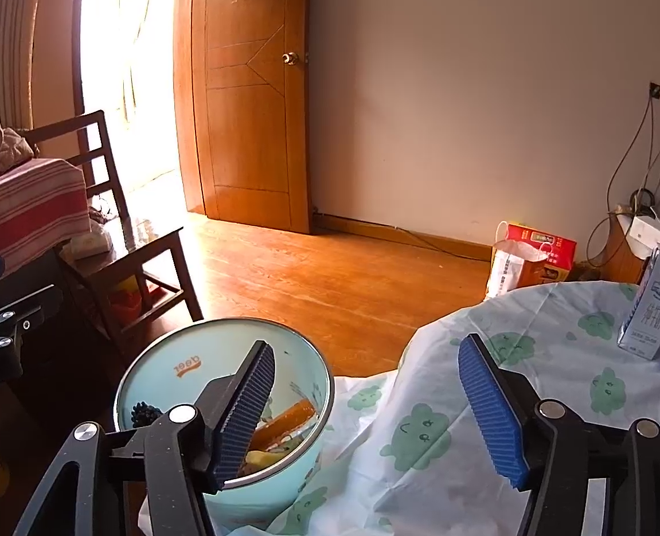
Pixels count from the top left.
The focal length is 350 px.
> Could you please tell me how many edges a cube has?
A cube has twelve edges.
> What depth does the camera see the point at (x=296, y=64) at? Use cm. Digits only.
154
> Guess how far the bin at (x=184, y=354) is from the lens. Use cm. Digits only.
39
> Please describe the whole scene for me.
This is an indoor room with a wooden floor, a plain wall and a wooden door beside a bright doorway. In the foreground, two dark gripper devices with blue ridged pads are in front of a light blue bucket-like container and a white cloth with green cartoon shapes. A dark wooden chair stands on the left, and a red package and some cables are near the wall on the right.
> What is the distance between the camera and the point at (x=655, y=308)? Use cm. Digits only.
27
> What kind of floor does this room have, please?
An orange-brown wooden floor.
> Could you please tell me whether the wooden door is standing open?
Yes, the wooden door is standing open.
